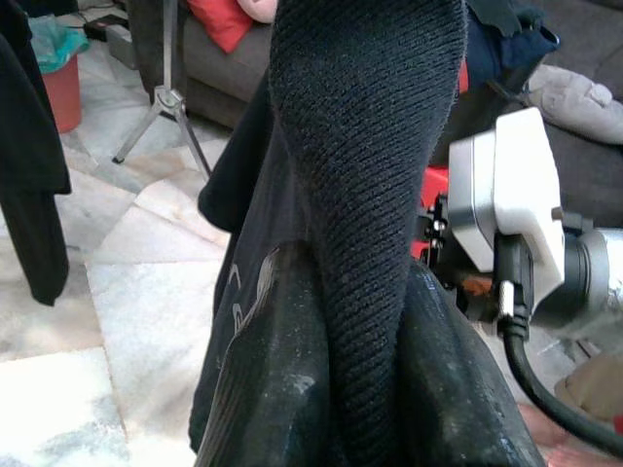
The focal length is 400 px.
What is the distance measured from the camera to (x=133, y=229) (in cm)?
103.8

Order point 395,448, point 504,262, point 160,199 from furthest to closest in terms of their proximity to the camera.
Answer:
point 160,199, point 504,262, point 395,448

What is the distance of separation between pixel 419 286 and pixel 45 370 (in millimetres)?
930

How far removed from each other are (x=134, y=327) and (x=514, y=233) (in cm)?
89.8

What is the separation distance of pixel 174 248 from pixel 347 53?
103.9 cm

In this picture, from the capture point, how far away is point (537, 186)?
0.125 meters

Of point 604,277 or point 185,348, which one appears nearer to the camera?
point 604,277

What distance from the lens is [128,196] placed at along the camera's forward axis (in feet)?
3.641

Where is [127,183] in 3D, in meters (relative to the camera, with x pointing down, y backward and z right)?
(-0.147, -1.143, -0.549)

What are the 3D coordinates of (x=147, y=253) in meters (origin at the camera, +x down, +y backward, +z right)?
(0.051, -1.001, -0.428)

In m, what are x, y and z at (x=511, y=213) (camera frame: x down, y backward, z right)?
(-0.007, -0.127, 0.064)

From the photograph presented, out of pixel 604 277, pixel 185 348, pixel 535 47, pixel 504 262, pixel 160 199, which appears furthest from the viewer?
pixel 160 199

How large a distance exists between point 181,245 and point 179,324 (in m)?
0.233

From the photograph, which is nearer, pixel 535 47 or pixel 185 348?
pixel 535 47

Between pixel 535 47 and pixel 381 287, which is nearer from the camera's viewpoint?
pixel 381 287

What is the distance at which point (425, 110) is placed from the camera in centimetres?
6.7

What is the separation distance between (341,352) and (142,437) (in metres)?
0.842

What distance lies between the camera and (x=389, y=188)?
63 millimetres

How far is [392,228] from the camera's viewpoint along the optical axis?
0.062m

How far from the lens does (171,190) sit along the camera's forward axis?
3.835 feet

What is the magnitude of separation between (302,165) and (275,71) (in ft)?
0.061

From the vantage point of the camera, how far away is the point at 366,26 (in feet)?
0.218

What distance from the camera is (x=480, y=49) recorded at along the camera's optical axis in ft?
2.024
